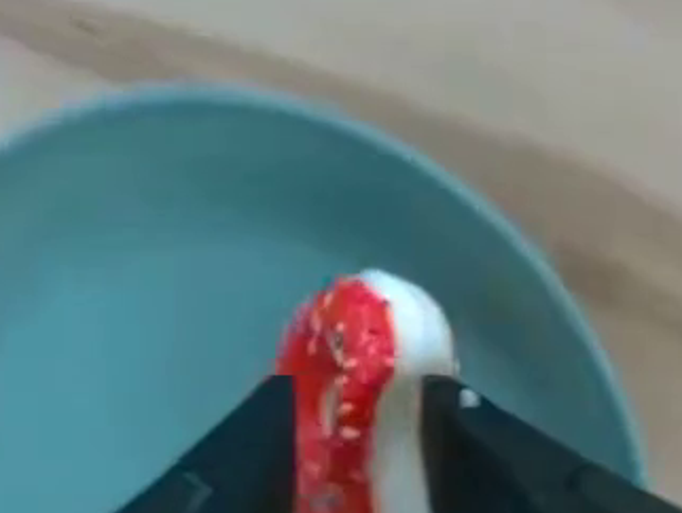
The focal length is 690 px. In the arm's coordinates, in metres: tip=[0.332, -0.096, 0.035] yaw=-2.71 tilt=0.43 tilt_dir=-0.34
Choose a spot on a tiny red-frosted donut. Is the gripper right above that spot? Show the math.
Tiny red-frosted donut: at (348, 416)
Spot straight below the gripper: (372, 413)
Offset right in the image ≈ -0.002 m
Offset up in the image ≈ 0.000 m
Image right, in the arm's axes = (cos(yaw), sin(yaw)) = (cos(-2.71), sin(-2.71)) = (-0.908, -0.418)
Image up, in the arm's axes = (-sin(yaw), cos(yaw)) = (0.418, -0.908)
Move = offset right * image right + offset up * image up = -0.002 * (-0.908, -0.418) + 0.000 * (0.418, -0.908) = (0.002, 0.001) m
Goal = tip + move = (0.332, -0.096) + (0.002, 0.001) = (0.334, -0.095) m
Length of the move = sqrt(0.002^2 + 0.001^2) = 0.002 m
Lined up (within 0.02 m)? 0.002 < 0.02, so yes
